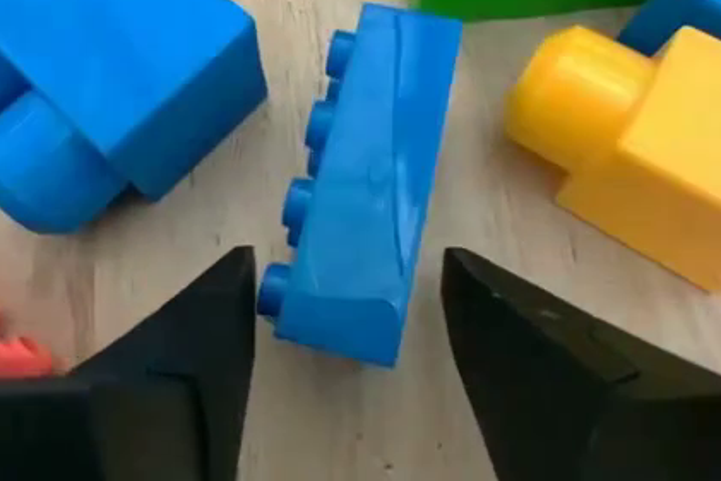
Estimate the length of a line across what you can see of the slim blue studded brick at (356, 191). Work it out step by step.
Actual size ≈ 6.0 cm
Endpoints: (324, 349), (394, 9)
Size in pixels = √((394 - 324)² + (349 - 9)²) = 347 px
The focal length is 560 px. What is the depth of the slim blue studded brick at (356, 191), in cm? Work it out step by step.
Distance from the camera = focal length × actual size / size in pixels = 560 × 6.0 / 347 = 9.7 cm
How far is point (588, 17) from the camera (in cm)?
13.5
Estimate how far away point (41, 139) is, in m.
0.097
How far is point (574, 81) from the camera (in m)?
0.098
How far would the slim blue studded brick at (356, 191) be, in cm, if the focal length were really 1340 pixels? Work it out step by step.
Distance from the camera = focal length × actual size / size in pixels = 1340 × 6.0 / 347 = 23.2 cm
